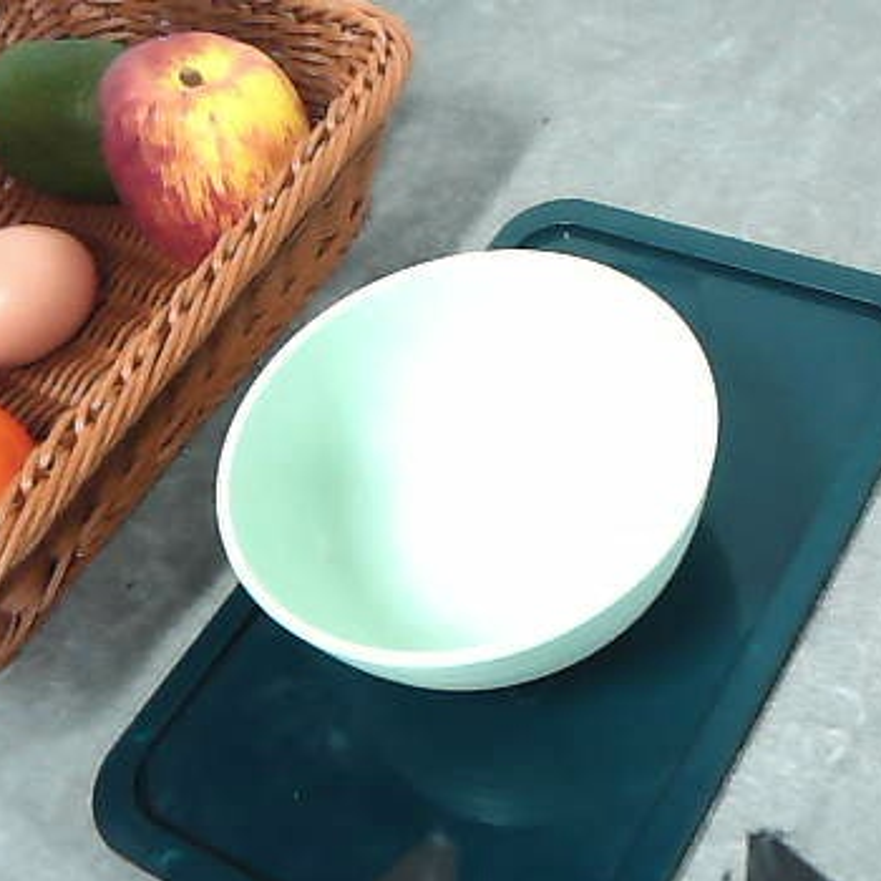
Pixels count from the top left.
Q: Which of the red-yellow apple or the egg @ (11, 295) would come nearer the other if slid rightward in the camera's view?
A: the egg
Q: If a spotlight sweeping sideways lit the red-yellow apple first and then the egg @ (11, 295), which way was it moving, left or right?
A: left
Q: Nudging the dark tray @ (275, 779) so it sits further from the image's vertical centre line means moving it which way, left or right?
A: left
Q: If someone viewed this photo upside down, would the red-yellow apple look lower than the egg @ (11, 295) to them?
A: yes
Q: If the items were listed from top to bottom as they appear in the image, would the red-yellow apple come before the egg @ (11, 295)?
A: yes
